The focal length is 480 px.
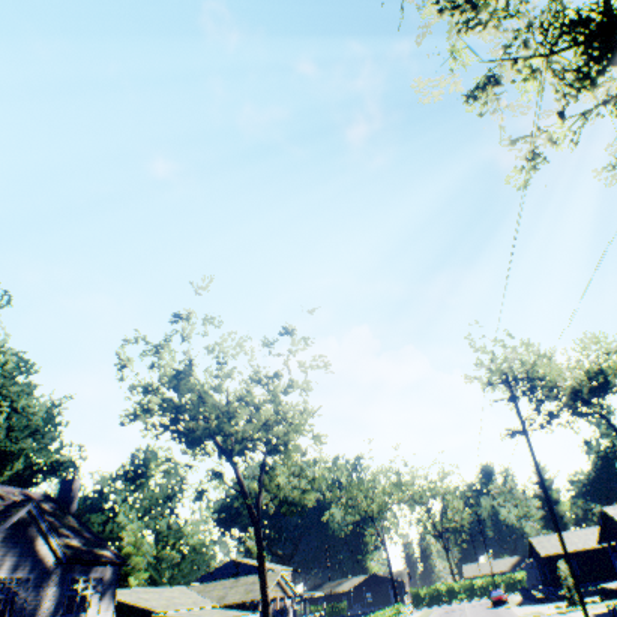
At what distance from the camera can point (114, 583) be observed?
27536 millimetres

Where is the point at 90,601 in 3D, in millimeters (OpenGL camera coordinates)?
(-10989, -15017, -26118)

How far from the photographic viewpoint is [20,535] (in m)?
22.5

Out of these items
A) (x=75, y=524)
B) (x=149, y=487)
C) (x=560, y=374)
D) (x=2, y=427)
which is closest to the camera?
(x=75, y=524)

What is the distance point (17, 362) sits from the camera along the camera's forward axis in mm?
54893

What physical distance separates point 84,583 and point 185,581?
200 ft

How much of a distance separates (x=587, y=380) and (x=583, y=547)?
36489 mm

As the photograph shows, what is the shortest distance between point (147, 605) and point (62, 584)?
666 inches

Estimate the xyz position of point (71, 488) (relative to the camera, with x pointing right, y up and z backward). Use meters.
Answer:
(-14.39, -11.06, -31.26)

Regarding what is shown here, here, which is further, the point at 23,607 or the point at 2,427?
the point at 2,427

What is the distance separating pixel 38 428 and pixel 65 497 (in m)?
34.1

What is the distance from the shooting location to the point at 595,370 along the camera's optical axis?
3041 cm

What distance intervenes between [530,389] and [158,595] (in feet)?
119

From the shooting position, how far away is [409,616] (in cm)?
6493

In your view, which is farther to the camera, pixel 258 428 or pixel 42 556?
pixel 258 428

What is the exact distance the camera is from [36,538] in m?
23.3

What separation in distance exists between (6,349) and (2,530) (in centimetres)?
3740

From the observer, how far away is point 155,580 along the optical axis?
76452 mm

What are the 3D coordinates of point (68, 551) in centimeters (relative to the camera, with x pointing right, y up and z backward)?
(-1169, -1200, -2518)

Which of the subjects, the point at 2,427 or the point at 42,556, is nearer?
the point at 42,556

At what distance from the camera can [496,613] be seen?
48528mm

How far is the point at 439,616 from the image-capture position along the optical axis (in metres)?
57.8

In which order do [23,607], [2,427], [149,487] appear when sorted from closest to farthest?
[23,607] < [2,427] < [149,487]
